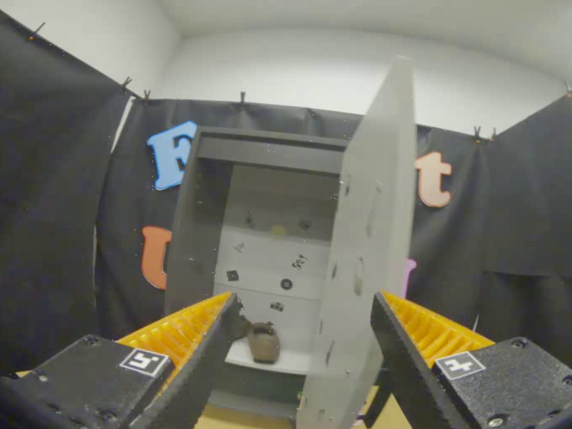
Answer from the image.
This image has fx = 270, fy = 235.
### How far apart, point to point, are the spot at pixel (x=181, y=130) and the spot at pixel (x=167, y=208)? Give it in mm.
418 mm

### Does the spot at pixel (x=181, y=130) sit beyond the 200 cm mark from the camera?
no

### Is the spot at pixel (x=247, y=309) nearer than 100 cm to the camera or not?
yes

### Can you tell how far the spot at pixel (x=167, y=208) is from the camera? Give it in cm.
109.3 cm

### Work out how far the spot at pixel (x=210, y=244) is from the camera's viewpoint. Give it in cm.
78.1 cm

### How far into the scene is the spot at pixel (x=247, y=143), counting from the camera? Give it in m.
0.588 m

